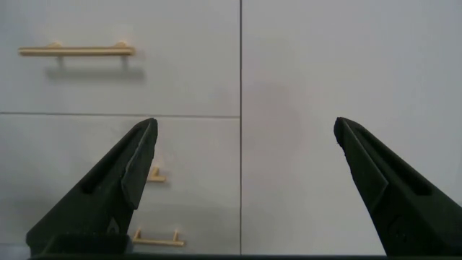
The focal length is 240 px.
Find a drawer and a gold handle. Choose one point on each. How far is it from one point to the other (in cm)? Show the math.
Drawer: pixel (177, 80), depth ≈ 35.6 cm
Gold handle: pixel (53, 50), depth ≈ 31.2 cm
Offset in the image plane ≈ 15.7 cm
Depth offset = 35.6 − 31.2 = 4.4 cm
Distance = √(offset in the image plane² + depth offset²) = √(15.7² + 4.4²) = 16.3 cm
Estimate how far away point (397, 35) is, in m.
0.305
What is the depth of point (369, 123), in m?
0.393
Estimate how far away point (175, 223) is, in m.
0.610
